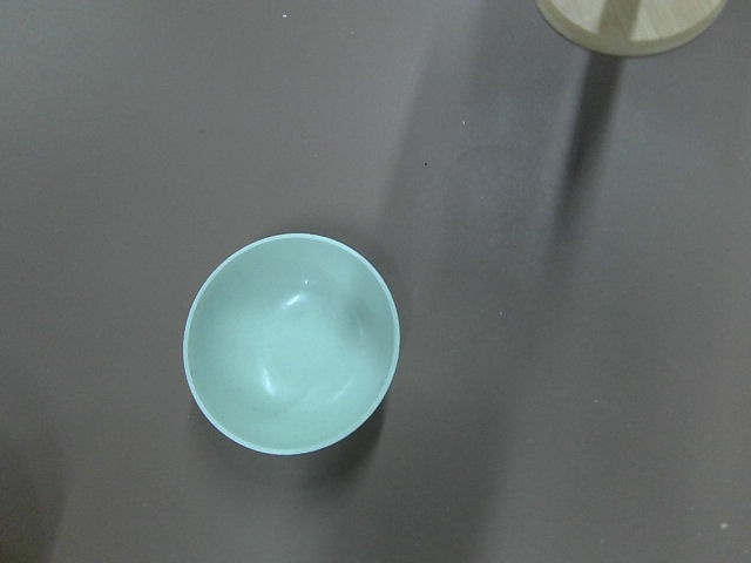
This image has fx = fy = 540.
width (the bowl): 134 mm
